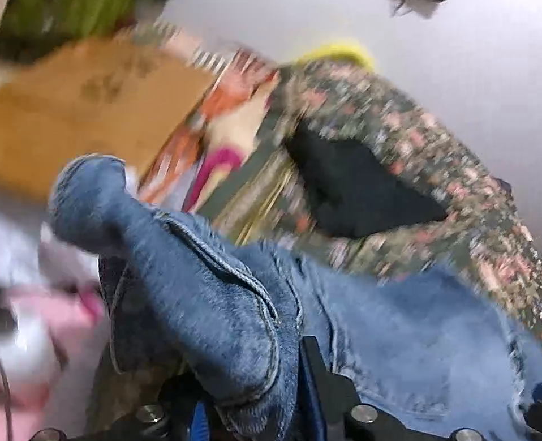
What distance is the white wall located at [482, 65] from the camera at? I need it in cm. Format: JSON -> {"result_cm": 132.7}
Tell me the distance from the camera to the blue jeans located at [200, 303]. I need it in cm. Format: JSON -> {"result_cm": 8.9}
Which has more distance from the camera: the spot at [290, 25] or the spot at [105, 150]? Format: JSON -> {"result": "spot at [290, 25]"}
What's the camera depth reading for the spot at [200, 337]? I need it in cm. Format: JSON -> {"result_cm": 8.3}
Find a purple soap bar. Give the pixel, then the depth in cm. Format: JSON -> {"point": null, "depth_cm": null}
